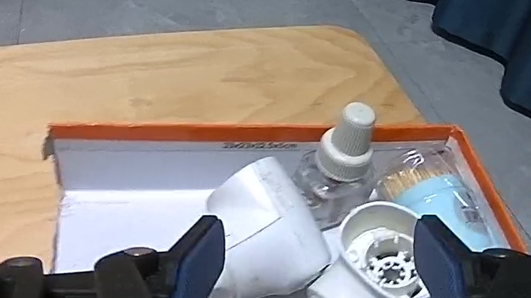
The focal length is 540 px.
Cutting the print down the middle and keeping only the left piece, would you still have most of the light blue container near 441,197?
Answer:
no
Tapping the light blue container near 441,197 on its right edge sends it which way, away from the centre or toward the centre of the image?
Answer:
toward the centre
